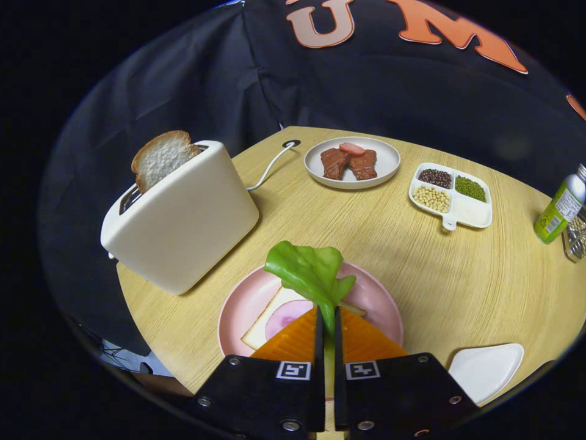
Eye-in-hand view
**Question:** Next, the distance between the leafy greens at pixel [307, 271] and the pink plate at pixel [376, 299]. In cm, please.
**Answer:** 10cm.

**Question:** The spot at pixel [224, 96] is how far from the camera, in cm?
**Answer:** 73cm.

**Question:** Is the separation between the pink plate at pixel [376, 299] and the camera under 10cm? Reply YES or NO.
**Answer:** NO.

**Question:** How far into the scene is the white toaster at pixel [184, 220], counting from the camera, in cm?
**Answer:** 22cm.

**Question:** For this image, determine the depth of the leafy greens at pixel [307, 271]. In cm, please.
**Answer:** 15cm.

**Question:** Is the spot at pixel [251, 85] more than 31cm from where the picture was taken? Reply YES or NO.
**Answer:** YES.

